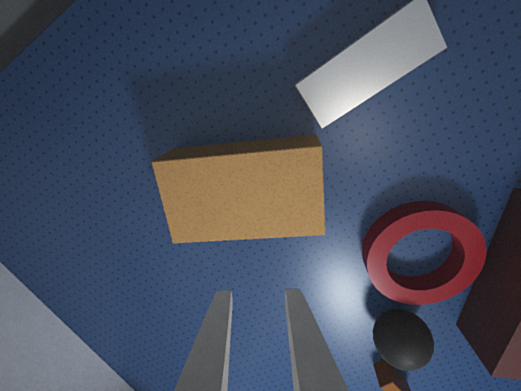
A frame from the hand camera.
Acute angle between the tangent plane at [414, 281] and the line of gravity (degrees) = 0°
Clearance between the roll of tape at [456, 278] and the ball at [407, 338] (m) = 0.013 metres
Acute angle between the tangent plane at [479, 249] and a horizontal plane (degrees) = 0°
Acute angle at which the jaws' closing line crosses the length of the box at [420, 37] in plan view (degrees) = 34°
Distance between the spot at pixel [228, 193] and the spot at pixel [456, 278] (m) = 0.254 metres
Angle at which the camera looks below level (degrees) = 67°
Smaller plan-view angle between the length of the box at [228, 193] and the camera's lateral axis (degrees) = 7°
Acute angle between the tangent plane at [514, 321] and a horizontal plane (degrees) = 89°
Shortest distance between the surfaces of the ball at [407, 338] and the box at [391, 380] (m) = 0.040 metres
